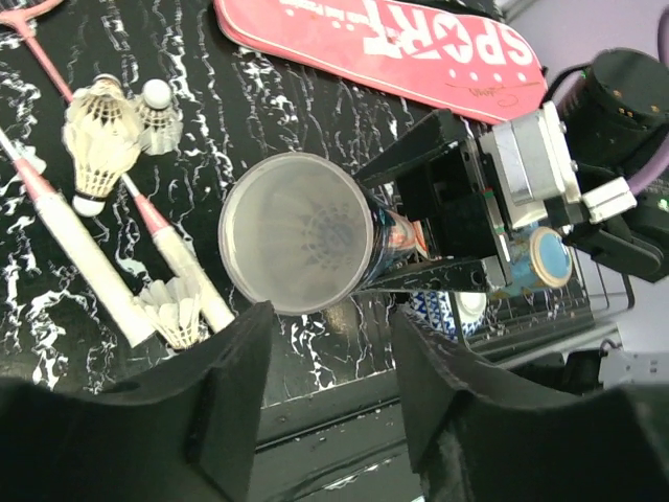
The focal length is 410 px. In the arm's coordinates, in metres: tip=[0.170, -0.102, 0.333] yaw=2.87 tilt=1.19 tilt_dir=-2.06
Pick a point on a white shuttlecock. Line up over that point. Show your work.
White shuttlecock: pixel (154, 105)
Going straight down, the gripper lands at: (296, 316)
Gap right in the picture ~ -0.063 m
Gap up in the picture ~ 0.227 m
Picture right, in the arm's axes = (cos(yaw), sin(yaw)) = (cos(2.87), sin(2.87)) = (-0.963, 0.268)
Picture up, in the arm's axes = (-sin(yaw), cos(yaw)) = (-0.268, -0.963)
Move = gap right * picture right + gap up * picture up = -0.063 * (-0.963, 0.268) + 0.227 * (-0.268, -0.963) = (0.000, -0.235) m
Goal = tip + move = (0.170, -0.102) + (0.000, -0.235) = (0.170, -0.337) m
Length of the move = sqrt(0.000**2 + (-0.235)**2) = 0.235 m
Lined up to begin with (within 0.02 m)? 0.235 >= 0.02, so no
